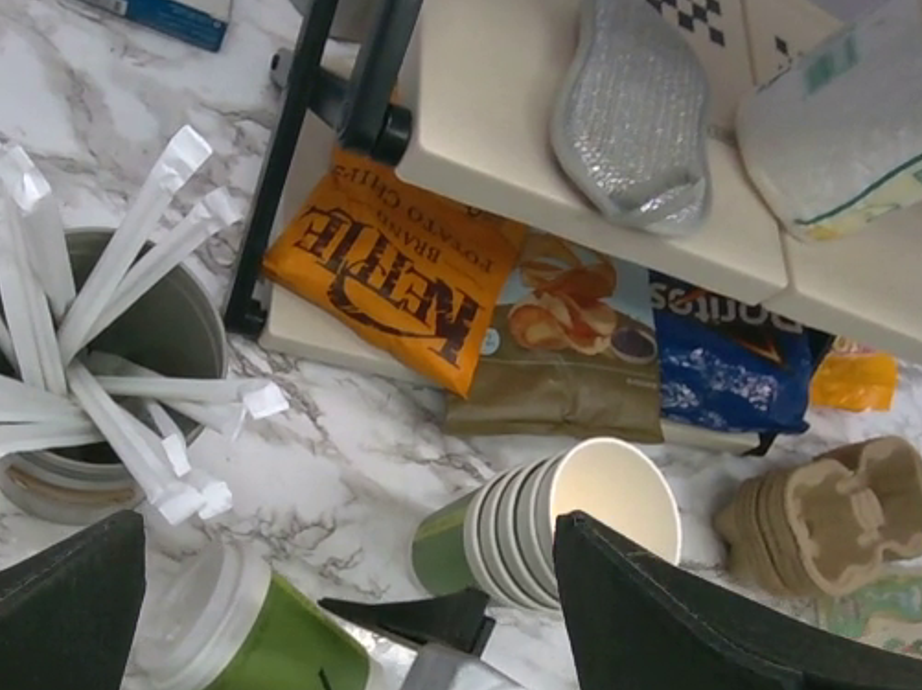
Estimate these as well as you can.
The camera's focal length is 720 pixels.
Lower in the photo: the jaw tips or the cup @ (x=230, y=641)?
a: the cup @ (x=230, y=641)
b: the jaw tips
a: the cup @ (x=230, y=641)

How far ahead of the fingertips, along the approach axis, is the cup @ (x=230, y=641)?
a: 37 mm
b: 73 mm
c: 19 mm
b: 73 mm

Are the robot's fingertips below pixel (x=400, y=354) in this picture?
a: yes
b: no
a: yes

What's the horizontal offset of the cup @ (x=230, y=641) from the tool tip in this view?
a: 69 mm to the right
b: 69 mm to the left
b: 69 mm to the left

